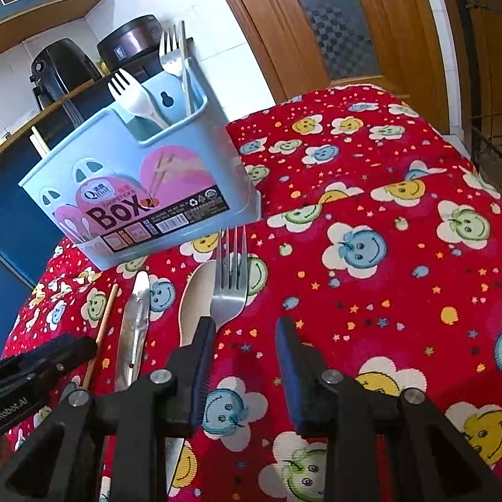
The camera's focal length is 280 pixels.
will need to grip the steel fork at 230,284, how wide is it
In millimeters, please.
Approximately 23 mm.
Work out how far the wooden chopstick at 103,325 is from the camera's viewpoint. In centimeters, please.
The wooden chopstick at 103,325 sits about 20.3 cm away.
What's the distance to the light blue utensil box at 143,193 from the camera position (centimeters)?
Roughly 19.4 cm from the viewpoint.
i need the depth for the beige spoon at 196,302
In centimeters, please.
Close to 17.6 cm.
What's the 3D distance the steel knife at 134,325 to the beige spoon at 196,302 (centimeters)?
My estimate is 5.6 cm.
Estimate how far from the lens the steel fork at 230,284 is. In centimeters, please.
It's about 17.6 cm away.
